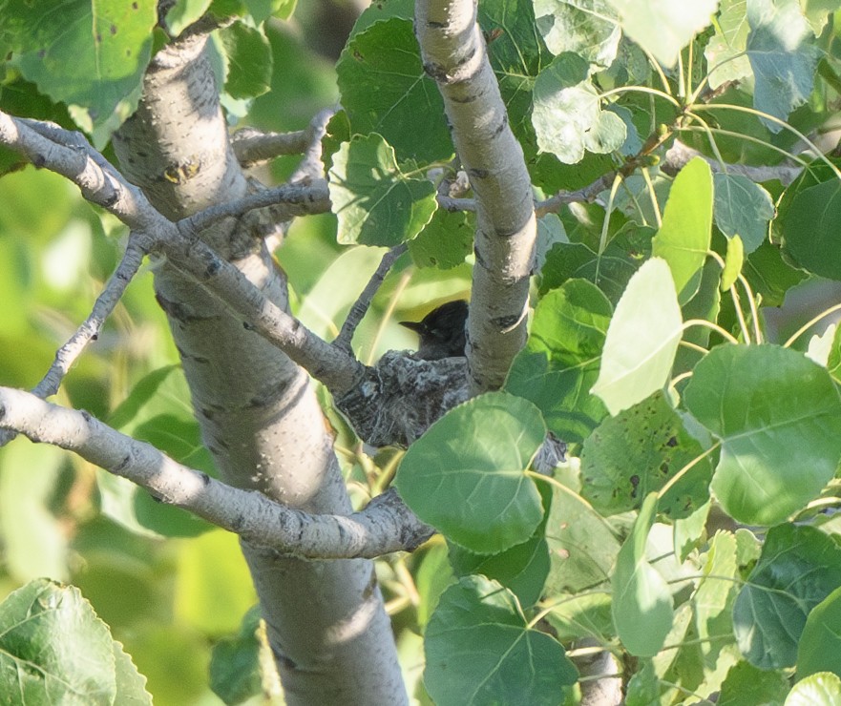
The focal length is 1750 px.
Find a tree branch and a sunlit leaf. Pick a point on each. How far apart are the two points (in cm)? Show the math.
Tree branch: pixel (367, 298), depth ≈ 105.4 cm
Sunlit leaf: pixel (640, 591), depth ≈ 77.7 cm
Offset in the image plane ≈ 19.0 cm
Depth offset = 105.4 − 77.7 = 27.7 cm
Straight-line distance = √(offset in the image plane² + depth offset²) = √(19.0² + 27.7²) = 33.6 cm
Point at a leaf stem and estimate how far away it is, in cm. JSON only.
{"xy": [574, 496], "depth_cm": 83.4}
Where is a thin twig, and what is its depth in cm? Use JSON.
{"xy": [92, 320], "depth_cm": 86.3}
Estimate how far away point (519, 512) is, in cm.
80.9
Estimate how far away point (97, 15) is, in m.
0.879
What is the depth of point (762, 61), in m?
0.975
